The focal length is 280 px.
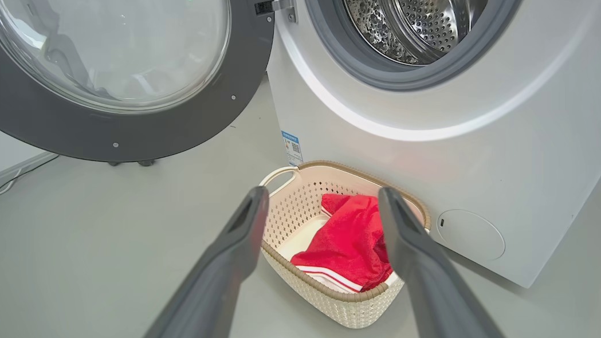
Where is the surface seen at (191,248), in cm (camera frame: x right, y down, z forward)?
(-24.7, 17.8, 62.2)

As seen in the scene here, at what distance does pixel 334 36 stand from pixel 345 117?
0.436 feet

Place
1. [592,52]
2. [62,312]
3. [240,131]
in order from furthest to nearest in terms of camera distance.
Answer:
1. [240,131]
2. [62,312]
3. [592,52]

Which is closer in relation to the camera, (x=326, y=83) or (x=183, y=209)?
(x=326, y=83)

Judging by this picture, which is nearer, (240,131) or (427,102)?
(427,102)

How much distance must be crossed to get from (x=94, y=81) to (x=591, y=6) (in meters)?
0.554

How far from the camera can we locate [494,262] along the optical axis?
0.426 m

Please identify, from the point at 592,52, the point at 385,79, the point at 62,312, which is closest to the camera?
the point at 592,52

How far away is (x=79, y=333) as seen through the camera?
48.3cm

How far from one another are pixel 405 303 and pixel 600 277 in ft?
1.082

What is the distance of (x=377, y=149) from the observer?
48.9cm

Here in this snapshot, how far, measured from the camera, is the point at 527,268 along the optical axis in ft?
1.269

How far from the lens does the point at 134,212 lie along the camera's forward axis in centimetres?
75.5

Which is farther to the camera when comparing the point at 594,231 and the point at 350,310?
the point at 594,231

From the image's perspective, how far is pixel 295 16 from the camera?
19.92 inches

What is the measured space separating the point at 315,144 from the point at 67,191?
2.717 feet

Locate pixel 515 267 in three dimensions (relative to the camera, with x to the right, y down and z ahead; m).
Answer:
(0.335, 0.153, 0.402)

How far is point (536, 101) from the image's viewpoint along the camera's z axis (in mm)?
287

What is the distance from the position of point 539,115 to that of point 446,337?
13.40 inches

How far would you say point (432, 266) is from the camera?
0.242 feet

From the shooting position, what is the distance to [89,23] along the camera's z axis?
356mm

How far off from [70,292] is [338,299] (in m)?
0.577

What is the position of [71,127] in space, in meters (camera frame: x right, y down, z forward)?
(-0.322, -0.058, 0.397)
